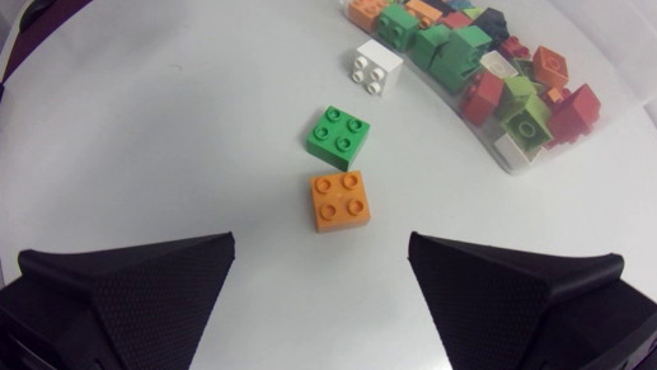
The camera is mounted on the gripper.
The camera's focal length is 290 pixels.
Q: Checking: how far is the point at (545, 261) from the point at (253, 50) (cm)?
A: Approximately 26.0 centimetres.
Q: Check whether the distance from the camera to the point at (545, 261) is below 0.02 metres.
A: No.
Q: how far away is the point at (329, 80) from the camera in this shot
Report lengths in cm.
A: Approximately 22.4 centimetres.
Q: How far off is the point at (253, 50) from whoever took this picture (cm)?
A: Approximately 23.6 centimetres.
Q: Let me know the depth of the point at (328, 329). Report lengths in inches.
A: Approximately 6.3 inches.
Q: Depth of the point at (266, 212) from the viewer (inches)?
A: Approximately 7.3 inches.
